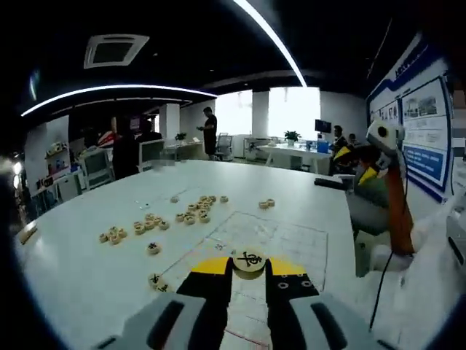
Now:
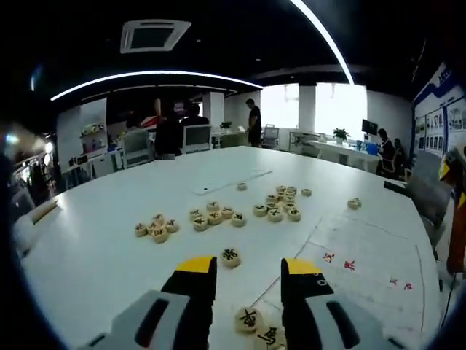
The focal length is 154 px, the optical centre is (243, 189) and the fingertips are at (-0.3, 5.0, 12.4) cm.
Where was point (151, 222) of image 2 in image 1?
[109, 232]
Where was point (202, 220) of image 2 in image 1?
[141, 227]
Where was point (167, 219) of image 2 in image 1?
[119, 228]
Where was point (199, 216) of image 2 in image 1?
[139, 224]
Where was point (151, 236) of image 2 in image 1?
[110, 241]
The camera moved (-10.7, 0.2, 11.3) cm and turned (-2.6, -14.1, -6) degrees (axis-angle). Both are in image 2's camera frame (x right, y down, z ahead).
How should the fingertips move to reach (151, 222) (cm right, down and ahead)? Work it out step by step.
In image 1: (109, 232)
Lens distortion: too large to triangulate
Depth ≈ 24.5 cm
Right of the camera ≈ -17.2 cm
Down from the camera ≈ 6.2 cm
Offset = (right, down, depth) − fingertips = (-17.2, 6.2, 24.5) − (-0.3, 5.0, 12.4) = (-16.9, 1.2, 12.1) cm
Between the fingers? no
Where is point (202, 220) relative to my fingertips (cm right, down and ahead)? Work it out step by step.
In image 1: (141, 227)
Lens distortion: too large to triangulate
Depth ≈ 25.9 cm
Right of the camera ≈ -7.1 cm
Down from the camera ≈ 5.5 cm
Offset = (right, down, depth) − fingertips = (-7.1, 5.5, 25.9) − (-0.3, 5.0, 12.4) = (-6.8, 0.5, 13.5) cm
Between the fingers? no
